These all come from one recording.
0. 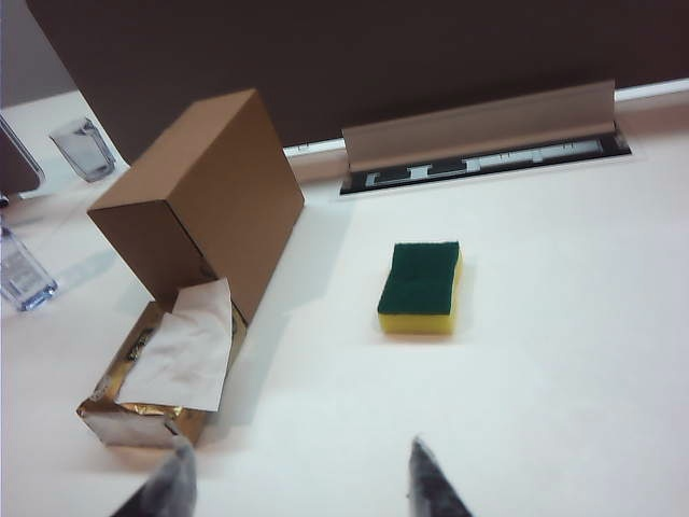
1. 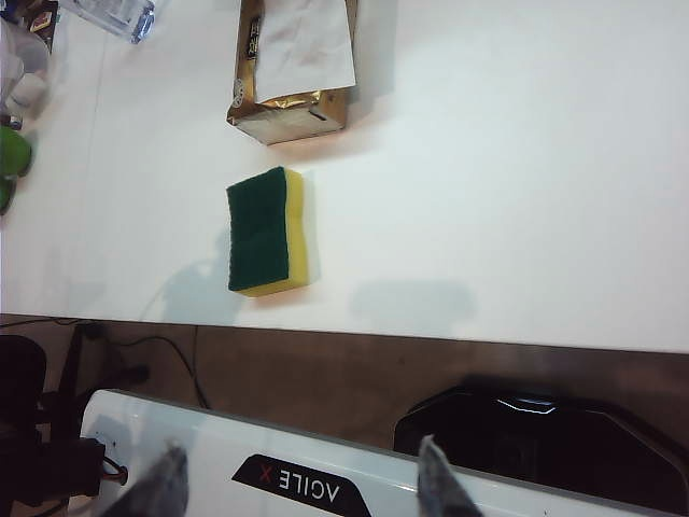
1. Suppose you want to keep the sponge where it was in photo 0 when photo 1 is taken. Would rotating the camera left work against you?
no
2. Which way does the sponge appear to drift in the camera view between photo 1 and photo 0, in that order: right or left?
right
